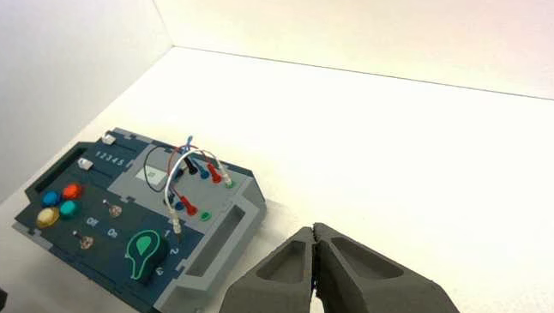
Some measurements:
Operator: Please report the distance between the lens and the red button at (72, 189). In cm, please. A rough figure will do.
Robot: 56 centimeters
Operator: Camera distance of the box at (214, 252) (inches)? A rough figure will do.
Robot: 18 inches
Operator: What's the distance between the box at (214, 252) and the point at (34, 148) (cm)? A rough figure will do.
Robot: 53 centimeters
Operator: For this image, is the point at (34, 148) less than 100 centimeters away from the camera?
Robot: yes
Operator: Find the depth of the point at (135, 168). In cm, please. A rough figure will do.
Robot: 57 centimeters
